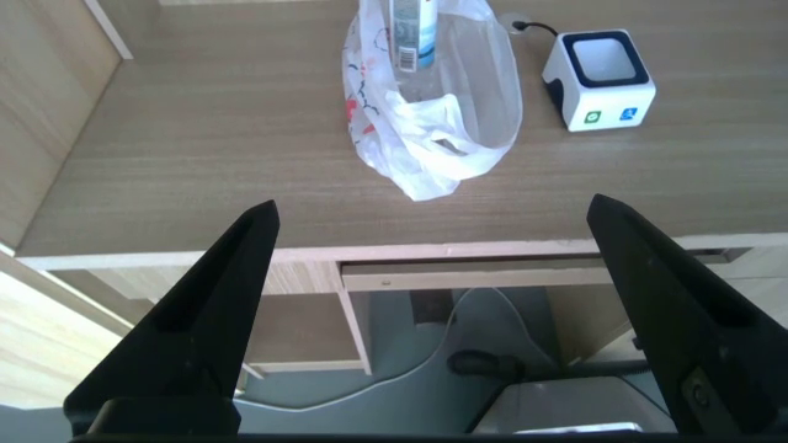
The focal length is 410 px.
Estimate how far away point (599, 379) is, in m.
0.949
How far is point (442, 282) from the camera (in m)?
0.529
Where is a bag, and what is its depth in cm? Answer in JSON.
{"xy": [434, 142], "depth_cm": 35.9}
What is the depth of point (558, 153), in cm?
47.9
